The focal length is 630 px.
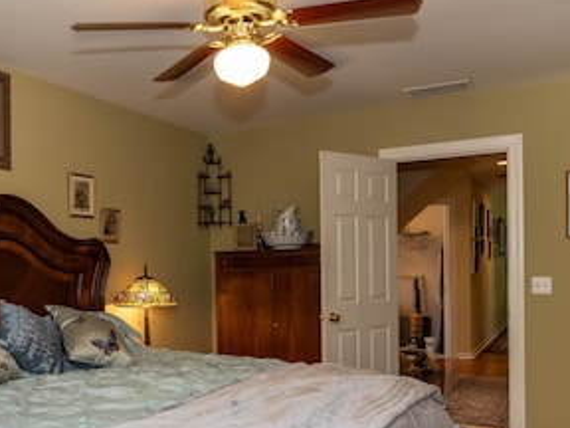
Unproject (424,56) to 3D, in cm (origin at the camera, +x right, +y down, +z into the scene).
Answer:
(75, -87, 388)

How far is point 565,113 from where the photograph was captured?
4555 mm

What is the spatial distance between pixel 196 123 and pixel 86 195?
1365 mm

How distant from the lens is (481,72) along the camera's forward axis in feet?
14.0

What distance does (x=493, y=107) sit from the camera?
15.5 ft

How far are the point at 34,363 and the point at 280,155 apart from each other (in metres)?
3.02

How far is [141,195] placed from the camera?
184 inches

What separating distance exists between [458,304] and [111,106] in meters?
5.65

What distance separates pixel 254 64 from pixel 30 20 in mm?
1344

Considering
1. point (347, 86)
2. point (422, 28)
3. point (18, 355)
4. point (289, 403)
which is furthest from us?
point (347, 86)

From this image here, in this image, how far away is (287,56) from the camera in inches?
106

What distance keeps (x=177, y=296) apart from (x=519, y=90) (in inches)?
112

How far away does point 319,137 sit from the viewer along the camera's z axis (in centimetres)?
520

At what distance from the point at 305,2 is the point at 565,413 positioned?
3.18 metres

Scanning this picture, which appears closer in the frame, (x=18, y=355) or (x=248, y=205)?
(x=18, y=355)

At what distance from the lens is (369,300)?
15.0ft

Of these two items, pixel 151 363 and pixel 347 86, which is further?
pixel 347 86

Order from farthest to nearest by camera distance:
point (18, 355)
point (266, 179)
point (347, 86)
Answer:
point (266, 179) → point (347, 86) → point (18, 355)

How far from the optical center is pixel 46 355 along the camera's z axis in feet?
9.30

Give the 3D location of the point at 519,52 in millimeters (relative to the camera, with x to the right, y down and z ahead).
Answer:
(1267, -877, 3925)

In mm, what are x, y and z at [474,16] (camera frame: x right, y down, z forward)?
(867, -921, 3334)

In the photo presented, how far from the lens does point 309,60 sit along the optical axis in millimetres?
2725

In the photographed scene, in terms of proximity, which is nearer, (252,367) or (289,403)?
(289,403)
